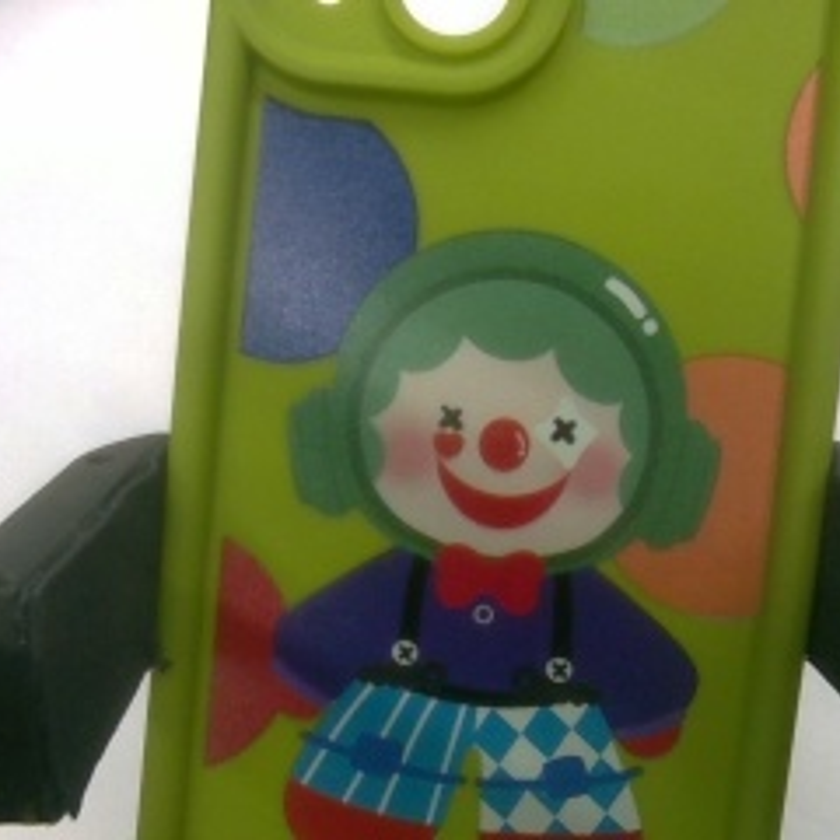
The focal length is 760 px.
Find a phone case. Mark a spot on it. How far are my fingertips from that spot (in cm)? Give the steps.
Where the fingertips would meet: pixel (465, 463), depth ~ 11.2 cm
Phone case: pixel (526, 218), depth ~ 7.8 cm
Ahead = object depth - fingertip depth = 7.8 - 11.2 = -3.4 cm
Right of the fingertips ~ 0.4 cm
Down from the fingertips ~ -2.7 cm
Distance = sqrt(ahead**2 + right**2 + down**2) = sqrt((-3.4)**2 + 0.4**2 + (-2.7)**2) = 4.4 cm
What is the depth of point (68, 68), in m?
0.30
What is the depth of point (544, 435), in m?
0.08
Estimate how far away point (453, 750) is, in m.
0.08
